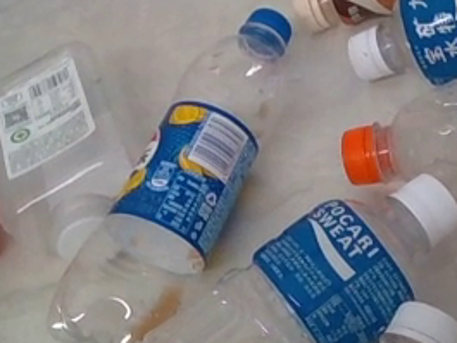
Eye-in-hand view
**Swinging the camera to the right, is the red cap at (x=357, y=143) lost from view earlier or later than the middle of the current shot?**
later

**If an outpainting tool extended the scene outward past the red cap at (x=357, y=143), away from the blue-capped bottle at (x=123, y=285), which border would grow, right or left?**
right

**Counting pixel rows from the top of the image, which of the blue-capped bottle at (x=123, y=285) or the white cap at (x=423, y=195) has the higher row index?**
the blue-capped bottle

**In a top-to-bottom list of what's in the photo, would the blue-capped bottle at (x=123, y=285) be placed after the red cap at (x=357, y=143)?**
yes

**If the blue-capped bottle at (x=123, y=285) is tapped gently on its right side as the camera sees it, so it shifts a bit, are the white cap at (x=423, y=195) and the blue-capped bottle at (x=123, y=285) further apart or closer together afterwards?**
further apart

